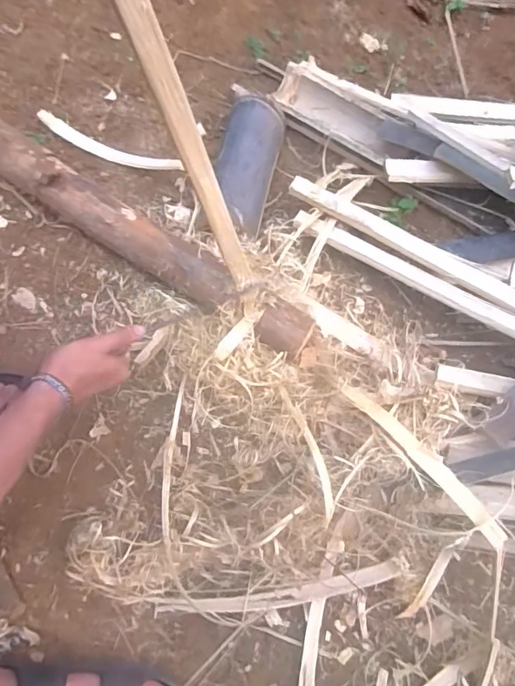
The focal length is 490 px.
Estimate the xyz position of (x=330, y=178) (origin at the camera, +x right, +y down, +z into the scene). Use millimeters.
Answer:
(126, -269, 797)

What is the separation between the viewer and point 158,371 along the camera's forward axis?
2.228 feet

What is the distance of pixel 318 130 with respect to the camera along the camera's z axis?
0.800 m

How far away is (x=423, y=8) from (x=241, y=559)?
3.341 ft

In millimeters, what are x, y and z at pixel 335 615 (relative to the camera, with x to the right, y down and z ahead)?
(99, 331, 585)

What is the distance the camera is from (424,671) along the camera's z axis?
1.802ft

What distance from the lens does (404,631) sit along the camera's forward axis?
57.5cm

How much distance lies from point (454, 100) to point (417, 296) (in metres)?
0.390

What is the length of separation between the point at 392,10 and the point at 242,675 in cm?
111.8

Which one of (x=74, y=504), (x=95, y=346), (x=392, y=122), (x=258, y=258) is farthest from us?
(x=392, y=122)

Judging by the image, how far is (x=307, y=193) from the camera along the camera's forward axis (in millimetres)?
739

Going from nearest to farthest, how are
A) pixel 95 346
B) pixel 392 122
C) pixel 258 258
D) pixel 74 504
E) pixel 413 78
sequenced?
1. pixel 95 346
2. pixel 74 504
3. pixel 258 258
4. pixel 392 122
5. pixel 413 78

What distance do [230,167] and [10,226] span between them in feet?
1.101

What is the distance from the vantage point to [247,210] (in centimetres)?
72.6

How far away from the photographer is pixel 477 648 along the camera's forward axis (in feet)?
1.792

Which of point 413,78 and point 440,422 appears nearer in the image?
point 440,422

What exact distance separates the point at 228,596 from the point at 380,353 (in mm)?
364

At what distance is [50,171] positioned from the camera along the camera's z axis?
723 millimetres

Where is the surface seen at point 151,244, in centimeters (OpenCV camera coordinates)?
(-14.0, -13.4, 68.5)

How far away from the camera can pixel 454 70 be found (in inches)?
34.60

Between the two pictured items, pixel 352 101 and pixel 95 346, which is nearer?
pixel 95 346

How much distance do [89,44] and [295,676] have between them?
101.5 centimetres

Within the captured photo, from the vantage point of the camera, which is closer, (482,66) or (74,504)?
(74,504)
